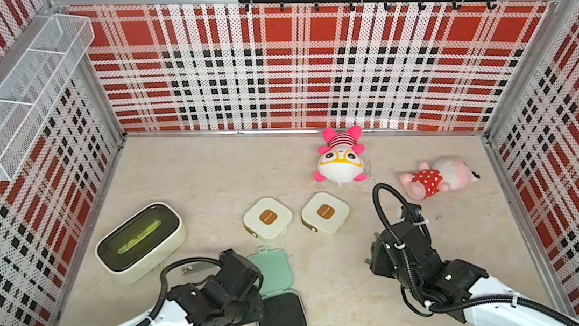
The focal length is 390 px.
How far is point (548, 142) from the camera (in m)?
1.02
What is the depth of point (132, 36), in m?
1.02
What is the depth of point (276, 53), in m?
1.07
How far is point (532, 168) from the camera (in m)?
1.09
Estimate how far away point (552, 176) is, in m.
1.01
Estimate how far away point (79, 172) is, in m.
1.07
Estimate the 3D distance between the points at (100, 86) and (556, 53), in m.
1.21
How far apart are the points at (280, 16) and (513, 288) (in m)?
0.78
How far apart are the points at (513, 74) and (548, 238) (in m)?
0.45
